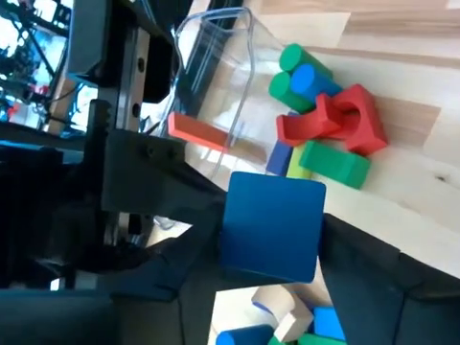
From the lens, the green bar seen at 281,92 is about 0.325 m away.
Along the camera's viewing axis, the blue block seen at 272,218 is 0.096 m out.
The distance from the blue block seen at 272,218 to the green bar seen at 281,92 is 0.253 m.
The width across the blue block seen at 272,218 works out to 0.030 m.
